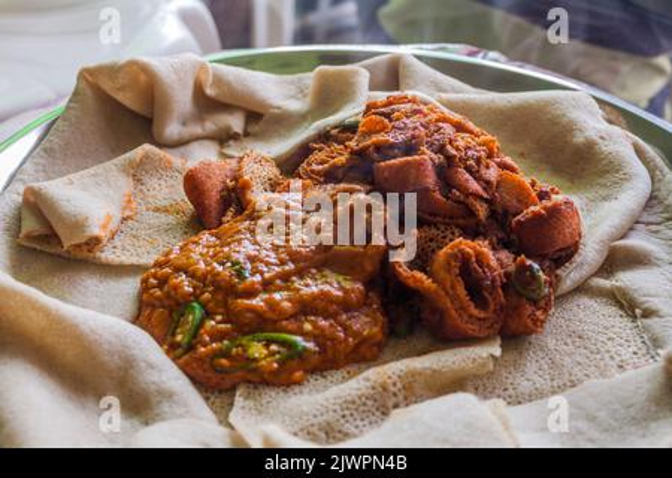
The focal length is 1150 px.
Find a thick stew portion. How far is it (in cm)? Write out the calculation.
Location: (262, 306)
Edges: (142, 303), (381, 309)
Apparent size = √((381 − 142)² + (309 − 303)²) = 239 px
True size ≈ 10.8 cm
Distance = focal length × true size ÷ apparent size = 1150 × 10.8 ÷ 239 = 52.0 cm
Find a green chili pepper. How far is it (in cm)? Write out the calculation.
Location: (262, 350)
Edges: (214, 357), (312, 344)
Apparent size = √((312 − 214)² + (357 − 344)²) = 99 px
True size ≈ 4.4 cm
Distance = focal length × true size ÷ apparent size = 1150 × 4.4 ÷ 99 = 51.1 cm
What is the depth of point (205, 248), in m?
0.545
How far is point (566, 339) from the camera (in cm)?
53.1
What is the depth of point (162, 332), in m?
0.520
